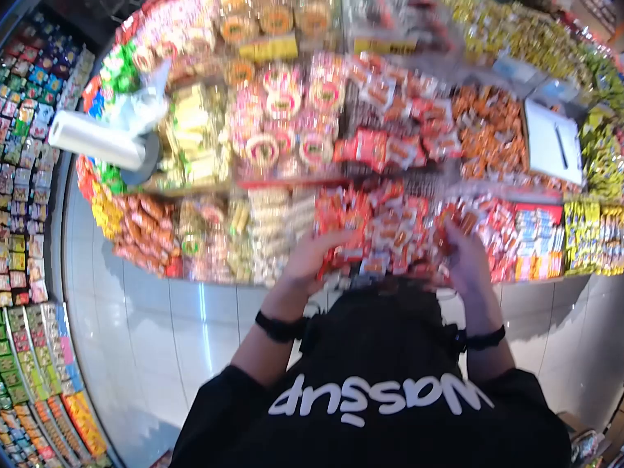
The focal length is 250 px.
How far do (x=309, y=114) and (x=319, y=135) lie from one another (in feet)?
0.182

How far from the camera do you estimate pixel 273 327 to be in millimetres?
354

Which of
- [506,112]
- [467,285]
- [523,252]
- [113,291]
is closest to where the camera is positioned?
[467,285]

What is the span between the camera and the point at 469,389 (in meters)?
0.216

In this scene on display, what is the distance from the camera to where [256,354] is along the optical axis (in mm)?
350

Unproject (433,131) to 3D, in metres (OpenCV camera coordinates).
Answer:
(0.279, -0.238, 0.500)

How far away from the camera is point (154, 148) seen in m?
0.577

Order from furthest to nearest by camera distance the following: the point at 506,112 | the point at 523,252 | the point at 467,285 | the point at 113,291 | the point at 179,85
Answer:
the point at 113,291 > the point at 523,252 > the point at 179,85 > the point at 506,112 > the point at 467,285

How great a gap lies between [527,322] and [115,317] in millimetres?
3453

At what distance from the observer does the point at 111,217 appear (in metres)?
0.791

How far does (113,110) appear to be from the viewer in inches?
19.52

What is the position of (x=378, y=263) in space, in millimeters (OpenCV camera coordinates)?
(171, 76, 633)

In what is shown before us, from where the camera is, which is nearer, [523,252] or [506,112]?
[506,112]

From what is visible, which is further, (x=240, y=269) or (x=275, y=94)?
(x=240, y=269)

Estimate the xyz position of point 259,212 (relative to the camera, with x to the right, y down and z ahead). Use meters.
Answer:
(-0.146, -0.061, 0.695)

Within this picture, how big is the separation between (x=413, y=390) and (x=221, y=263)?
0.715 metres

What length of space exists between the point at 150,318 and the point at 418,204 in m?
2.016

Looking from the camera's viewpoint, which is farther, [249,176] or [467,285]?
[249,176]

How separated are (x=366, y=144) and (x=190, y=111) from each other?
0.450m

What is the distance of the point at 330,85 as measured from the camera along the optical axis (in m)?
0.490

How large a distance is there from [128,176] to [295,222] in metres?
0.528

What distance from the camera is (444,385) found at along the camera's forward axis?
0.749 feet

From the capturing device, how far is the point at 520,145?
18.95 inches
